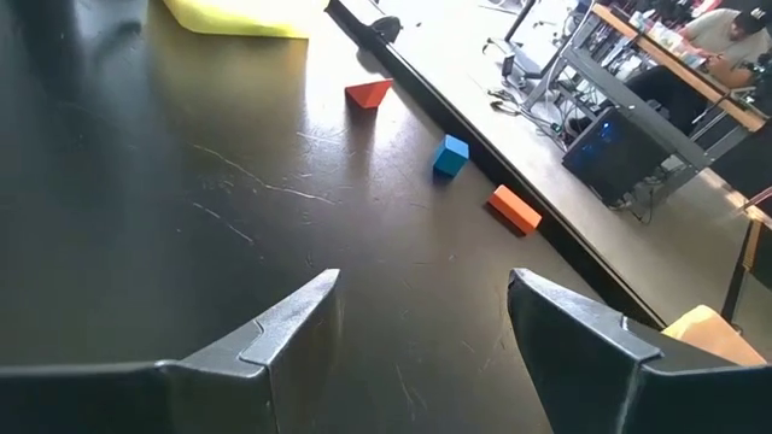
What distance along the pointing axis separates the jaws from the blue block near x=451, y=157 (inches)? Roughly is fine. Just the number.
14
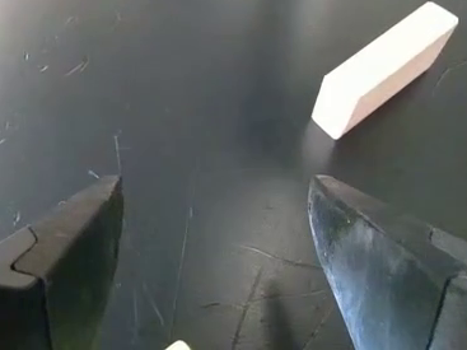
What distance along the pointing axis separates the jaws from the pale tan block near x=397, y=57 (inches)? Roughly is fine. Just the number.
2
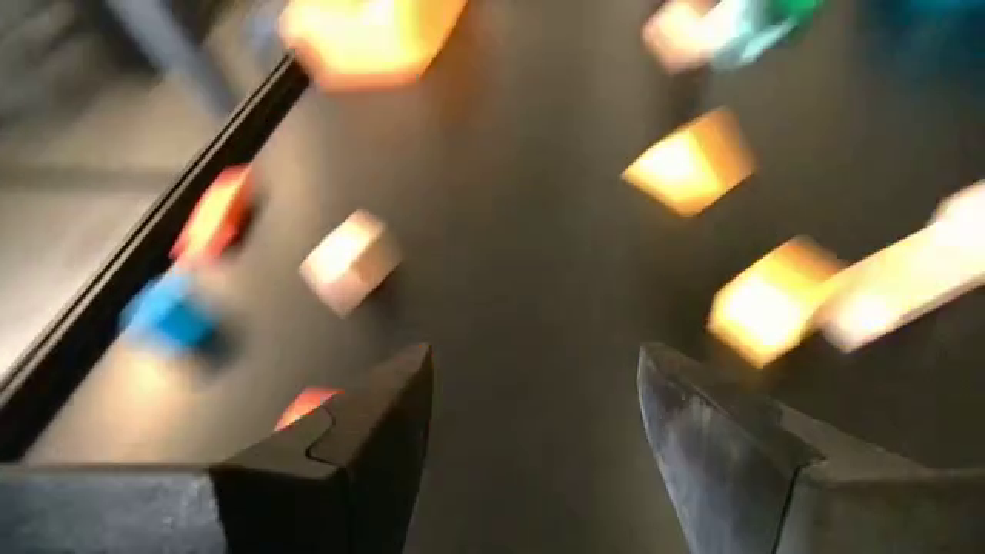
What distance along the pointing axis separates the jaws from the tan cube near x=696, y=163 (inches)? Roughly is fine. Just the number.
8
